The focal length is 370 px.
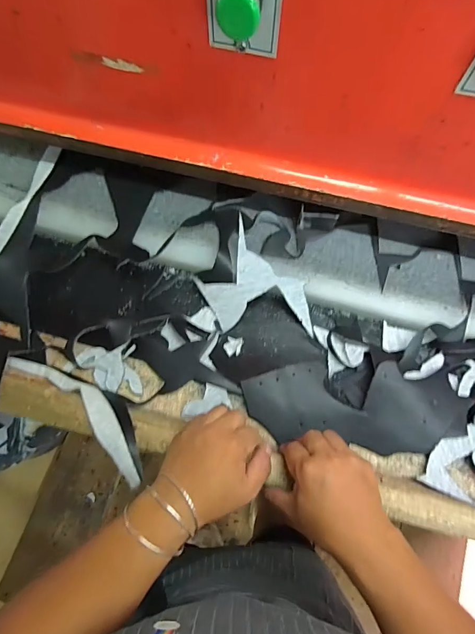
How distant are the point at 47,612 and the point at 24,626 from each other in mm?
16

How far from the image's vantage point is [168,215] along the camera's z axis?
51.2 cm

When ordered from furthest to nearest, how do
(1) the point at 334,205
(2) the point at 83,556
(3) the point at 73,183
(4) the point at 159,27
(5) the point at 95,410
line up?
(3) the point at 73,183, (1) the point at 334,205, (5) the point at 95,410, (4) the point at 159,27, (2) the point at 83,556

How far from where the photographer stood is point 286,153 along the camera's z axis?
0.439 m

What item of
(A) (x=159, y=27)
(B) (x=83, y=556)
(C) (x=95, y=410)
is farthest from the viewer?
(C) (x=95, y=410)

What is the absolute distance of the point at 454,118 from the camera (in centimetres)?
35.1

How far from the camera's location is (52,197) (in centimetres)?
51.9

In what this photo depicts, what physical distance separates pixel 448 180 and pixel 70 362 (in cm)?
48.3

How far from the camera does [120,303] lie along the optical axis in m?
0.502

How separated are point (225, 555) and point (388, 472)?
30.4 cm

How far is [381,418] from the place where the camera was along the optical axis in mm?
432

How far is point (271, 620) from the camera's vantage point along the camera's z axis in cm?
25.2

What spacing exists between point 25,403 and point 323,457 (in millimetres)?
315

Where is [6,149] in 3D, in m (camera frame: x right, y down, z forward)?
(-0.320, -0.229, 0.527)

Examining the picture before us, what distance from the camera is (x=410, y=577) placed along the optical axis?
0.306 metres

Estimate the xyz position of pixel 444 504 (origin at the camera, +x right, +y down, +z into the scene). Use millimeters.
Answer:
(215, 197, 384)

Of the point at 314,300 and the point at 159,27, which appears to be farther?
the point at 314,300

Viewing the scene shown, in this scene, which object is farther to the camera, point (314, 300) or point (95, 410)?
point (314, 300)

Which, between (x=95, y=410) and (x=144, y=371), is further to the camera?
(x=144, y=371)

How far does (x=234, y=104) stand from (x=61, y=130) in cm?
22.6

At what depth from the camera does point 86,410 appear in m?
0.395

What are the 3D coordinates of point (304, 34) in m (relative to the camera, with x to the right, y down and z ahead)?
(0.055, -0.229, 0.318)

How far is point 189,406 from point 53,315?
0.711ft
